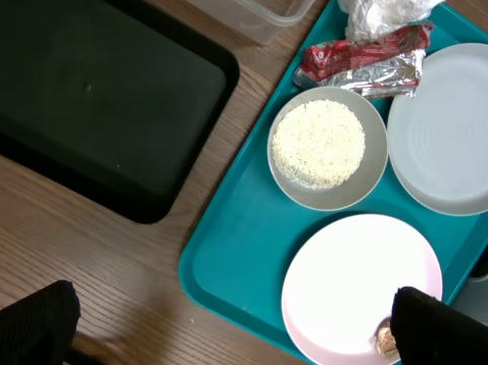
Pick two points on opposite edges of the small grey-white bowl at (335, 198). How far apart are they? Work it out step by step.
Actual size ≈ 12.5 cm
Opposite edges: (327, 87), (327, 210)
Size in pixels = 210 - 87 = 123 px
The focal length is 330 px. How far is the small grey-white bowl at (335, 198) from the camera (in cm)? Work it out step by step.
Depth = focal length * actual size / size in pixels = 330 * 12.5 / 123 = 33.5 cm
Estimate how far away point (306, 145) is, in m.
0.353
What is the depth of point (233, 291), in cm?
37.7
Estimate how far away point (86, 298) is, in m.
0.365
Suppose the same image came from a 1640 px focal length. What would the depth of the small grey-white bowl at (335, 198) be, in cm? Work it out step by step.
Depth = focal length * actual size / size in pixels = 1640 * 12.5 / 123 = 166.7 cm
